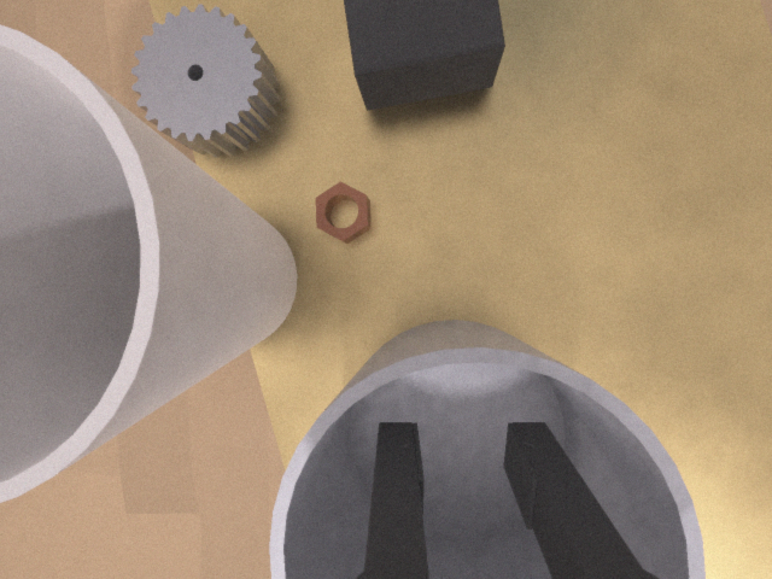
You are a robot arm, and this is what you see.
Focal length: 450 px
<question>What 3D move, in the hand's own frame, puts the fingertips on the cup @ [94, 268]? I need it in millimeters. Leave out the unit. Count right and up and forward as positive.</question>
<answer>-112, +30, +51</answer>
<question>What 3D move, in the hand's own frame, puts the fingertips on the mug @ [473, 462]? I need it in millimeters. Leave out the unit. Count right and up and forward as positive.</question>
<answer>+15, -44, +49</answer>
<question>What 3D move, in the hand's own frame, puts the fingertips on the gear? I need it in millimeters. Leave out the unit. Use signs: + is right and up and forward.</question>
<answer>-75, +88, +84</answer>
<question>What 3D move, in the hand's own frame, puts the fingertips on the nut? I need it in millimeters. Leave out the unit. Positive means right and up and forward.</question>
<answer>-39, +47, +81</answer>
